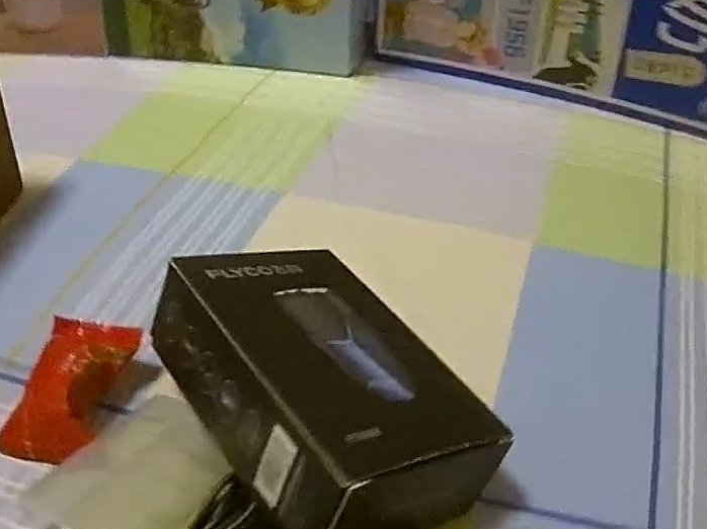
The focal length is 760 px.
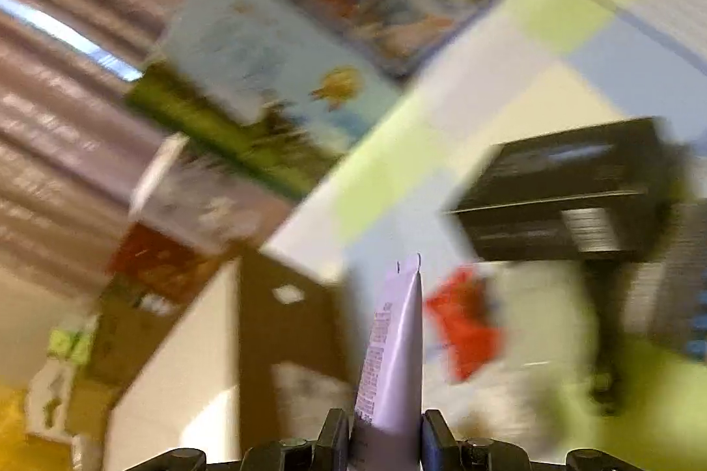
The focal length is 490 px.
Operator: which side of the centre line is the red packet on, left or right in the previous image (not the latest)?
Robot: left
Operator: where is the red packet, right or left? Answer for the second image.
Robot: right
